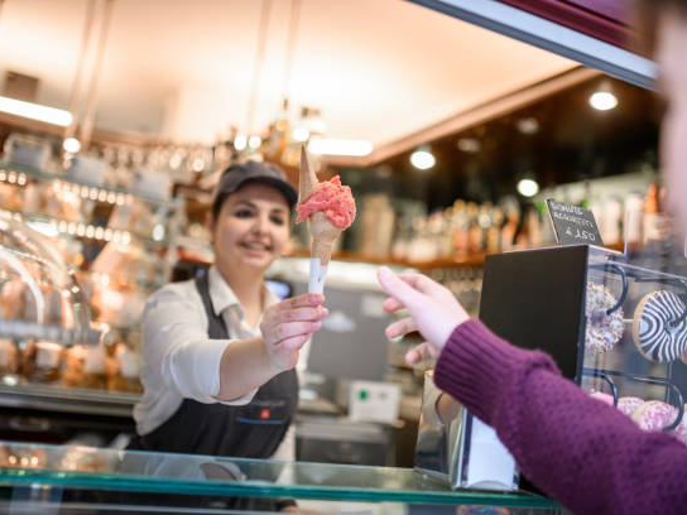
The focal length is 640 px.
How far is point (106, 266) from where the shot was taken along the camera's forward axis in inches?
122

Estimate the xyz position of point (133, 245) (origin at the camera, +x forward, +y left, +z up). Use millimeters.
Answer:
(3155, 1032, 59)

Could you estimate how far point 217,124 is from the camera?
6031mm

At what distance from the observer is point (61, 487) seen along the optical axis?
0.85 metres

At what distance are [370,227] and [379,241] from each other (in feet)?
0.54

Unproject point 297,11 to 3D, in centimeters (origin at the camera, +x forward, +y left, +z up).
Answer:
(378, 27, 145)

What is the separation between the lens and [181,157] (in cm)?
468

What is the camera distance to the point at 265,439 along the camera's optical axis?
6.42ft

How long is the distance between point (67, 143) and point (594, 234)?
364cm

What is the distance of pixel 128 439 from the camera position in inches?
87.9

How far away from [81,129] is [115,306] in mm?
3750

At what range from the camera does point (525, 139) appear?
4453 mm

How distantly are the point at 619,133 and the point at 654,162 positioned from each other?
0.33 meters

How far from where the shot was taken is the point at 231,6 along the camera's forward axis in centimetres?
382

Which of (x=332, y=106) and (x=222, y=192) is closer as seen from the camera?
(x=222, y=192)

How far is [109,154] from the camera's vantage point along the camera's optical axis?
209 inches

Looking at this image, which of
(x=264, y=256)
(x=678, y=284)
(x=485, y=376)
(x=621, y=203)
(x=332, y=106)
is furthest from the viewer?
(x=332, y=106)

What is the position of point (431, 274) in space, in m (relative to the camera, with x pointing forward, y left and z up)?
(5.80, -0.80, -0.16)

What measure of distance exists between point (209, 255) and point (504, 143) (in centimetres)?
231

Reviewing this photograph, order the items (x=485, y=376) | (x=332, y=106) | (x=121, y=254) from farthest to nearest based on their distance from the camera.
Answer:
(x=332, y=106)
(x=121, y=254)
(x=485, y=376)

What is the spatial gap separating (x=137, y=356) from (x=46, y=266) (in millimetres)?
1826

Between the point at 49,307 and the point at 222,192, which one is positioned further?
the point at 222,192

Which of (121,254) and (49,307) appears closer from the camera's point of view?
(49,307)
